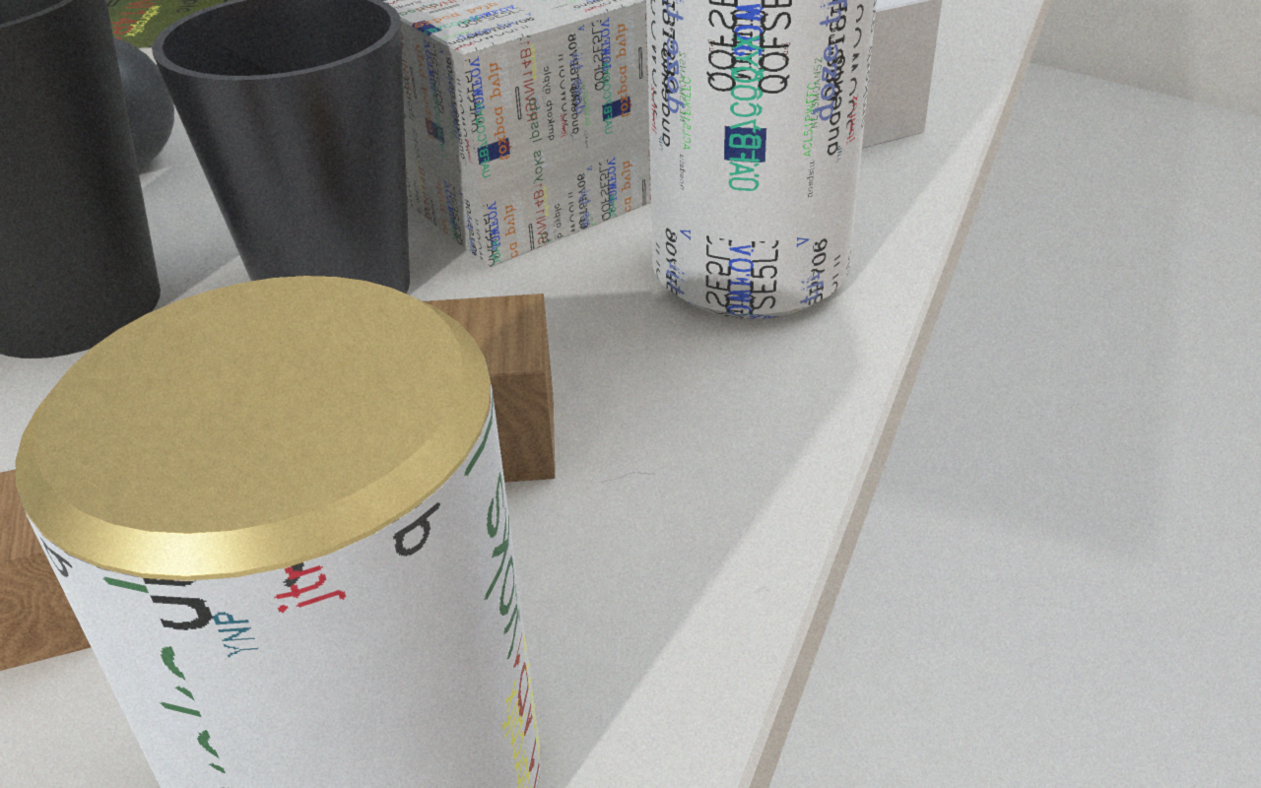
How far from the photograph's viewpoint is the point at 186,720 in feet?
0.585

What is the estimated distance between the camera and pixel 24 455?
0.573 feet

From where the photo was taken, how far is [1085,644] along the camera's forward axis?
1461 mm

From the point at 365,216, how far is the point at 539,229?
0.250 feet

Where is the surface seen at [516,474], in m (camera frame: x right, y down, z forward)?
(-0.032, 0.023, 0.324)

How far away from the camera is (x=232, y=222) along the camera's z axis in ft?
1.207

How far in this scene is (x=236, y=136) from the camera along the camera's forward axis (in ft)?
1.105

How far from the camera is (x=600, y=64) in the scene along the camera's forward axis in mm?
404

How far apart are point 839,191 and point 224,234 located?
9.36 inches

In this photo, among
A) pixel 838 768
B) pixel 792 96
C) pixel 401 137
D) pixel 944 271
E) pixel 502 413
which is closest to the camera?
pixel 502 413

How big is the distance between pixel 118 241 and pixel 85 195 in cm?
2.2

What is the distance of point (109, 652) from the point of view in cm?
17.6

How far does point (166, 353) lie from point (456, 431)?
0.054 metres

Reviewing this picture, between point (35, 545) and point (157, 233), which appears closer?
point (35, 545)

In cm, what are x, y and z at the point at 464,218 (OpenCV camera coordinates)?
(-6.1, -6.4, 41.8)

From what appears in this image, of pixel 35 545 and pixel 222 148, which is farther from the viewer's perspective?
pixel 222 148

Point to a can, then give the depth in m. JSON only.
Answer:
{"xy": [292, 540], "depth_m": 0.158}

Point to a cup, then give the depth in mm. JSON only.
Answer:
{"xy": [298, 132], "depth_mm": 337}

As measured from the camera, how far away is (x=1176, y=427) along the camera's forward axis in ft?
5.865
